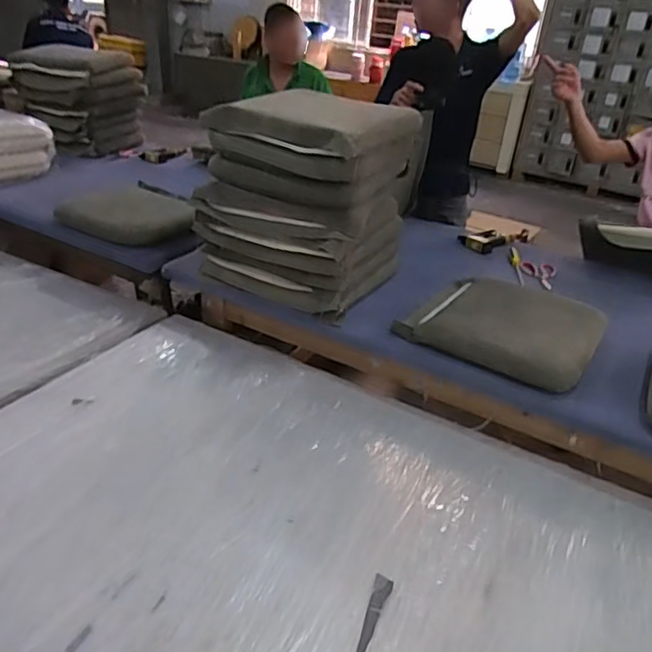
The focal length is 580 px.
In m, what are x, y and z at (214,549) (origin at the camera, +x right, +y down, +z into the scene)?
(-0.201, 0.403, 1.039)

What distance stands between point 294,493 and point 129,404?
0.471 meters

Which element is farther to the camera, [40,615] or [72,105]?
[72,105]

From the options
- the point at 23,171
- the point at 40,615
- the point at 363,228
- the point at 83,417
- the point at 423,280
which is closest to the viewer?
the point at 40,615

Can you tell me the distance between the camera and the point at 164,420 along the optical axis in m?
1.325

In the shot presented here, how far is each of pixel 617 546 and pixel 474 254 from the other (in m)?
1.089

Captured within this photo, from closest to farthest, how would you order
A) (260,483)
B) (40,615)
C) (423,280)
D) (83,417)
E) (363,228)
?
(40,615) < (260,483) < (83,417) < (363,228) < (423,280)

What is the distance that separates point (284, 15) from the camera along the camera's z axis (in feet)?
8.520

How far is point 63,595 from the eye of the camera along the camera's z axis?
0.944m

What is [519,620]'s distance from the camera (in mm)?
960

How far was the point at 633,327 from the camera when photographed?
63.05 inches

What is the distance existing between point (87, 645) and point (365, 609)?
437 mm

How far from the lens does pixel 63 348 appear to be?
1535mm

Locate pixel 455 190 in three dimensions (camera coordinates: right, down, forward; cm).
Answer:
(49.9, -52.5, 222.9)

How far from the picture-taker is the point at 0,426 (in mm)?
1284

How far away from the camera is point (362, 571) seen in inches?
40.53

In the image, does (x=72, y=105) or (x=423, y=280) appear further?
(x=72, y=105)

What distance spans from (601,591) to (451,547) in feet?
0.880

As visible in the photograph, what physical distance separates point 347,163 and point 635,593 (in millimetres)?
1021

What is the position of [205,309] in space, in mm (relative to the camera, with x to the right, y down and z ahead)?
(-371, -51, 1777)

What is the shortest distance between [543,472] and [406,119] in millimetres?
915

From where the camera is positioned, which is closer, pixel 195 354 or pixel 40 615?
pixel 40 615

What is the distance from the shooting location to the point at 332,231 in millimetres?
1437
